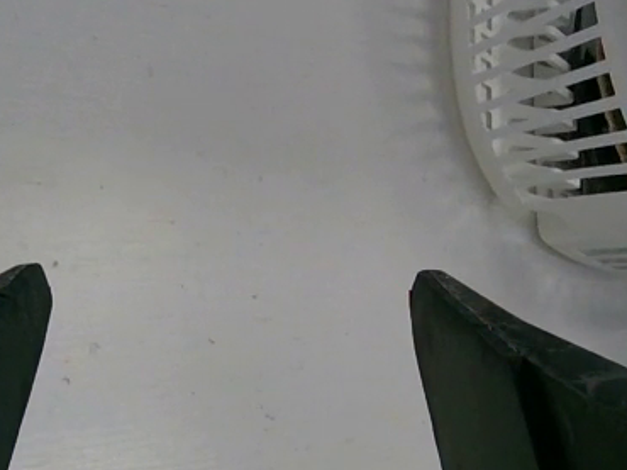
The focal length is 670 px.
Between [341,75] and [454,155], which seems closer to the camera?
[341,75]

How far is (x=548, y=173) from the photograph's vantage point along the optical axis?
0.473m

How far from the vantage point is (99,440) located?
1.027 feet

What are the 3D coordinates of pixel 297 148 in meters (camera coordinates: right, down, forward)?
(-0.010, -0.054, 0.412)

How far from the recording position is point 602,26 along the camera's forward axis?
1.292 feet

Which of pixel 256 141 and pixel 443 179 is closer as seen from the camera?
pixel 256 141

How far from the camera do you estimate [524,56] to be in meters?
0.446

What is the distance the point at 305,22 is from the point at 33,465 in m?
0.304

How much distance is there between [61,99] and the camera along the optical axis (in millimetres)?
321

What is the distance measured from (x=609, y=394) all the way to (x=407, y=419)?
37.5cm

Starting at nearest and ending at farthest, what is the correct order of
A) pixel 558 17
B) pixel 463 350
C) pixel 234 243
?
1. pixel 463 350
2. pixel 234 243
3. pixel 558 17

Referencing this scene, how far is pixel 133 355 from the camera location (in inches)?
12.95

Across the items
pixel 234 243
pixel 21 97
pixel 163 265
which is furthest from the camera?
pixel 234 243

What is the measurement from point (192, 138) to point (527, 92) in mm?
228

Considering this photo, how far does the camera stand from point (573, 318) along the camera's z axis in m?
0.572

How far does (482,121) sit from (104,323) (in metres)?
0.304

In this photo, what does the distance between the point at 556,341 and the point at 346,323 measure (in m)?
0.319

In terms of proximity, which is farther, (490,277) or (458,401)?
(490,277)

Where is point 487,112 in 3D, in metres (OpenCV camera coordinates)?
(0.124, -0.088, 0.487)

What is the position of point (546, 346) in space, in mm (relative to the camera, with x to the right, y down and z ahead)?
(33, 16, 100)

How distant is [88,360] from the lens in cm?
31.4

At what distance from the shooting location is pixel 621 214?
1.513ft

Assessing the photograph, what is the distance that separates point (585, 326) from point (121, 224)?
41.7 cm
